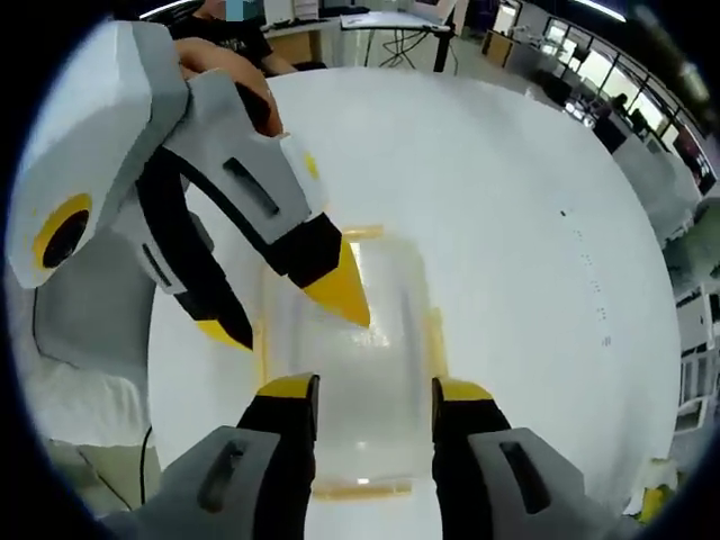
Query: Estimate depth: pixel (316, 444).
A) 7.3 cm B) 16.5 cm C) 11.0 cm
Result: B)
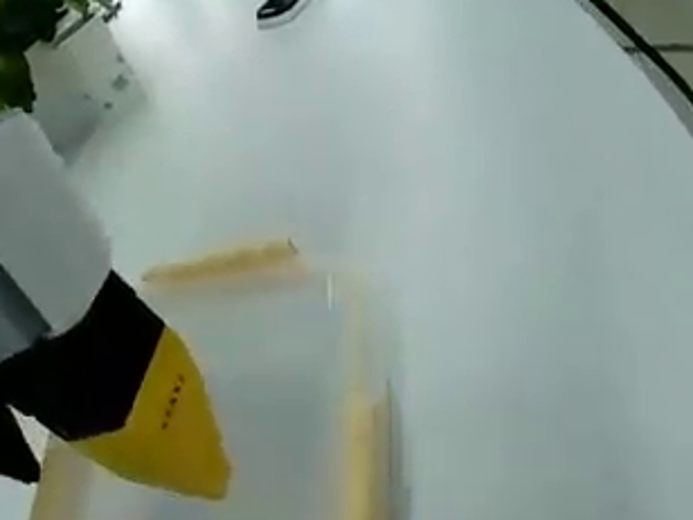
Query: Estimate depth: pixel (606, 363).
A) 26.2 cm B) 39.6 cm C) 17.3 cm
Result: C)
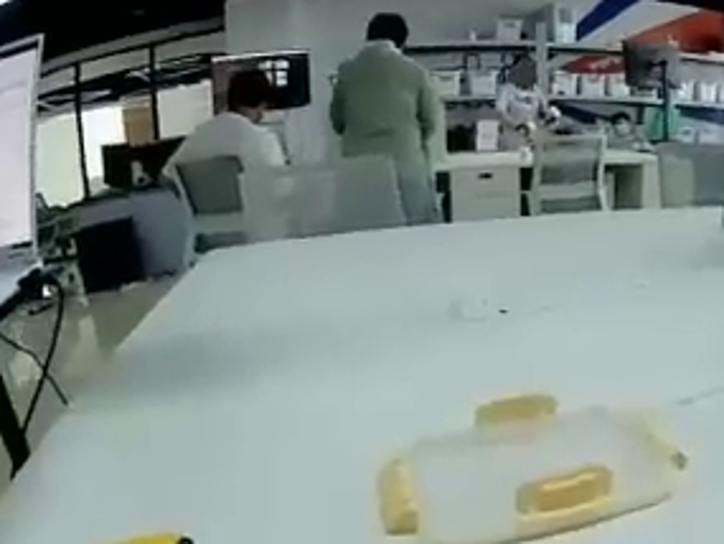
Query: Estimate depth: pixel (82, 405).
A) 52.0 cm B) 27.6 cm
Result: A)
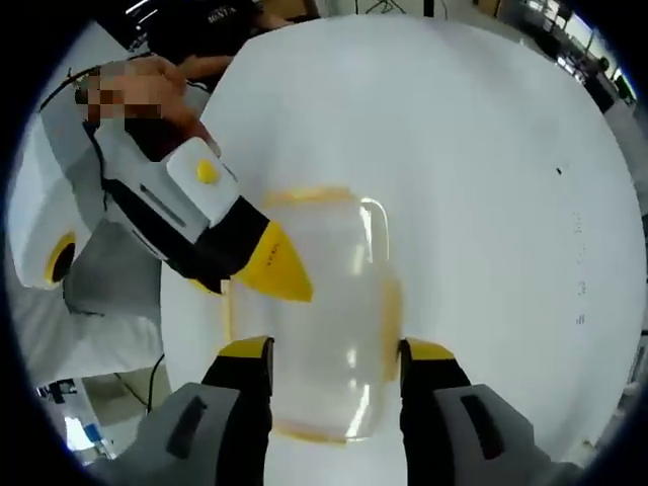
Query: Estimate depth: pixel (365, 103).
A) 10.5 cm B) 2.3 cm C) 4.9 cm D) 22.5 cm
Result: D)
